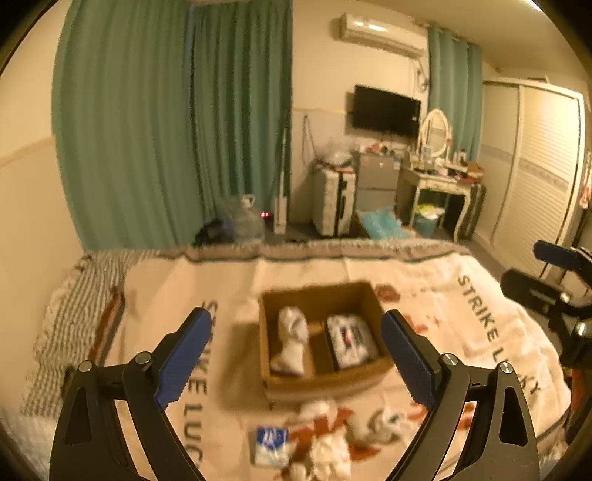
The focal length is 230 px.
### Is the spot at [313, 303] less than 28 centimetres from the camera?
no

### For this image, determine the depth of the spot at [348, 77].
The spot at [348, 77] lies at roughly 162 centimetres from the camera.

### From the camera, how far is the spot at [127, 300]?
The z-distance from the camera to the spot at [127, 300] is 48 centimetres.

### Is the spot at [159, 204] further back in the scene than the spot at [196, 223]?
no

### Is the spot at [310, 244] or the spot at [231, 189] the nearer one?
The spot at [310, 244] and the spot at [231, 189] differ in depth, and the closer of them is the spot at [310, 244].

